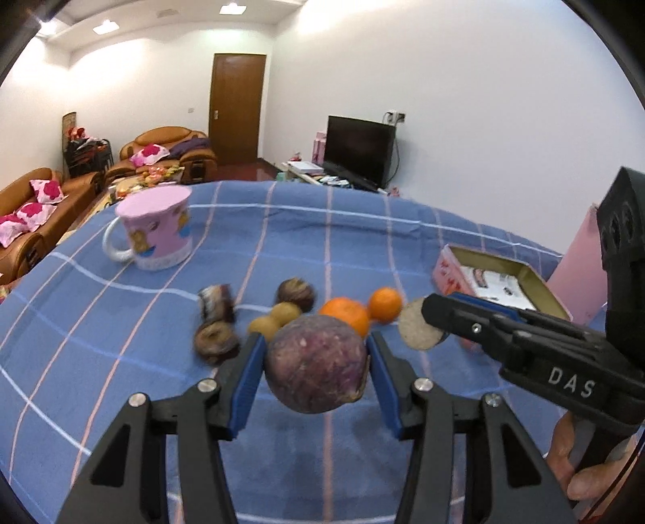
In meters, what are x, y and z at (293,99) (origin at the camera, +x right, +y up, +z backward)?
(-0.286, 2.288, -2.600)

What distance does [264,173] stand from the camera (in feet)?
11.567

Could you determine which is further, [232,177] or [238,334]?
[232,177]

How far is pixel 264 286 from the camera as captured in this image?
0.849ft

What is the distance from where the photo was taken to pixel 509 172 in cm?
85.5

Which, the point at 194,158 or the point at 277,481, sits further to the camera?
the point at 194,158

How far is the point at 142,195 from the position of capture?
251 mm

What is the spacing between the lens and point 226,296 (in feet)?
0.661

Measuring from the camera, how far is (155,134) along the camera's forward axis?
2572 mm

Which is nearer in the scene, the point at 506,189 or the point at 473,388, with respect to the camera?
the point at 473,388

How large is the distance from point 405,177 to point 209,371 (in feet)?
5.432

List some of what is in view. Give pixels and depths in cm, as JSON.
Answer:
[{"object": "pink mug", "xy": [155, 227], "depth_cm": 23.0}, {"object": "round purple fruit", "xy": [316, 364], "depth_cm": 9.5}, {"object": "blue checked cloth", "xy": [121, 343], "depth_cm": 16.6}]

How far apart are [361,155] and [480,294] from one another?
158.0 centimetres

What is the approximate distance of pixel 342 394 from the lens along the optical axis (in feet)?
0.311

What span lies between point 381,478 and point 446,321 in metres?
0.111

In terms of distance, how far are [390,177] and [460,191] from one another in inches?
22.85

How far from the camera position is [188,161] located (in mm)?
2526

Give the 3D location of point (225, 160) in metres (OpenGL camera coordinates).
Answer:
(-1.542, 1.986, -3.734)
